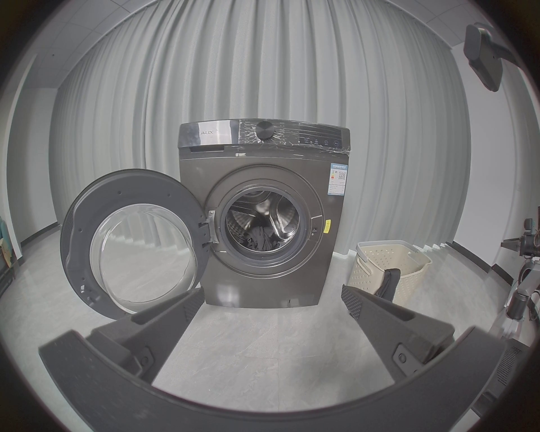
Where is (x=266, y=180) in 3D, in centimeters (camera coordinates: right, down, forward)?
(-1.1, -11.6, 48.6)

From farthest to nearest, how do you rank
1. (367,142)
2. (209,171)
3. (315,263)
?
(367,142) → (315,263) → (209,171)

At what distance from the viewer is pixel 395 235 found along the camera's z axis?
109.6 centimetres

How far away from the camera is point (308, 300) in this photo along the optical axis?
677mm

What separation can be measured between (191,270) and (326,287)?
2.642ft

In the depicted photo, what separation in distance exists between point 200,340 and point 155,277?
0.40m

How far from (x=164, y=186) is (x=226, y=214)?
0.761ft

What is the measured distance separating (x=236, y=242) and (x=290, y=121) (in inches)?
20.42

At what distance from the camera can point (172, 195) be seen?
14.18 inches

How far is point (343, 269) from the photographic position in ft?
3.29

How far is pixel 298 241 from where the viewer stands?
56.2 cm

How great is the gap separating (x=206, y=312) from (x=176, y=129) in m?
1.21

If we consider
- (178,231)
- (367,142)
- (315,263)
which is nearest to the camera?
(178,231)

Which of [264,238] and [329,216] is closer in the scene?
[329,216]

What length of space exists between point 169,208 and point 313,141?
18.89 inches

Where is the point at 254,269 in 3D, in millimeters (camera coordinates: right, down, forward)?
(-63, 228, 596)

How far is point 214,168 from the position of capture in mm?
456

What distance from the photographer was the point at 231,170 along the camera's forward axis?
1.514 feet

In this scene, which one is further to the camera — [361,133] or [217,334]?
[361,133]

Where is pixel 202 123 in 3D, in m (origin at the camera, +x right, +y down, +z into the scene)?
(-0.223, -0.304, 0.407)

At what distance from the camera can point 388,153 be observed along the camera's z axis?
34.99 inches

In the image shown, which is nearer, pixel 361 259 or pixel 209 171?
pixel 209 171

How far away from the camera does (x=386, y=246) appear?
68.9 cm
